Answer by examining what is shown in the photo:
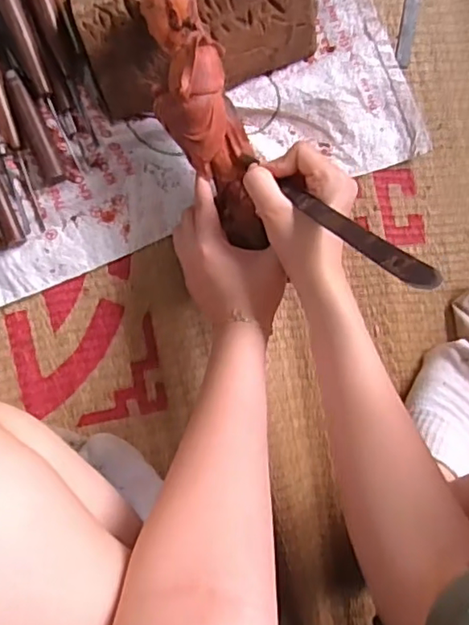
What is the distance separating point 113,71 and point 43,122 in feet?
0.274

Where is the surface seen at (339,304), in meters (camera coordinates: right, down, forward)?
(0.076, -0.006, 0.419)

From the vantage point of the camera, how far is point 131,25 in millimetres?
480

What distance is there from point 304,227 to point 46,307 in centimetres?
27.3

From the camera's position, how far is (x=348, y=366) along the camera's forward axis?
40.0 centimetres

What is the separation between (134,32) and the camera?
1.593 ft

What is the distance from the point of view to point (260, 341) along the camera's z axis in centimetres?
45.1

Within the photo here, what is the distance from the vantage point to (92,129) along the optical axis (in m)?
0.534

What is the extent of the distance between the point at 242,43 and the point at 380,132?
0.158 metres

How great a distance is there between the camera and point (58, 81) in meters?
0.524

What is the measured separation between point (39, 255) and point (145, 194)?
0.113 meters

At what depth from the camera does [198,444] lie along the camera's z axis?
13.97 inches

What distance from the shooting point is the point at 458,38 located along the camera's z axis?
553mm

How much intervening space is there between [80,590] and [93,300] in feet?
1.038

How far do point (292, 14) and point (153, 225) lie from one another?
0.761 feet

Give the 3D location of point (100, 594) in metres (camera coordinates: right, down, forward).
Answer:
(-0.063, 0.132, 0.288)

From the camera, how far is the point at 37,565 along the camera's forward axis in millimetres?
266

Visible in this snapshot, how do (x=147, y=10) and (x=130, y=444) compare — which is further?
(x=130, y=444)

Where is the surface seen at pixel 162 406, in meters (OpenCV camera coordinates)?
(-0.069, 0.089, 0.566)

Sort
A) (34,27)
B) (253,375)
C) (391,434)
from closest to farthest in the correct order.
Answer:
(391,434) < (253,375) < (34,27)

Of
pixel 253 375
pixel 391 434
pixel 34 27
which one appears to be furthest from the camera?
pixel 34 27

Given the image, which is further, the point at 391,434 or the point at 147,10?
the point at 147,10

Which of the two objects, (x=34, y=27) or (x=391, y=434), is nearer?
(x=391, y=434)
